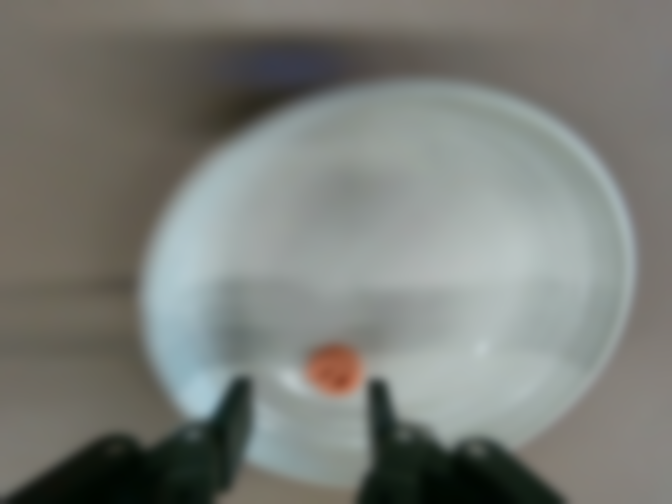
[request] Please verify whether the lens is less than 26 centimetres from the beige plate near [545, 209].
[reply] yes
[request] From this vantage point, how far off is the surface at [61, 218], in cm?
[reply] About 16.3 centimetres.
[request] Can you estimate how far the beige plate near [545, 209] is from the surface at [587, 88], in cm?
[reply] ~4.6 centimetres
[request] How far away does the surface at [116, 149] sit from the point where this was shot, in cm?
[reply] It's about 15.1 centimetres away.
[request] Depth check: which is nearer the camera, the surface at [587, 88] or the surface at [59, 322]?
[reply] the surface at [587, 88]
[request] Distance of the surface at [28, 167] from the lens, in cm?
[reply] 15.3 centimetres or so.
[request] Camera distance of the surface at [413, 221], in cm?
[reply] I'd say 16.6 centimetres.
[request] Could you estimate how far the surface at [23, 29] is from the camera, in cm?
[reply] About 13.2 centimetres.
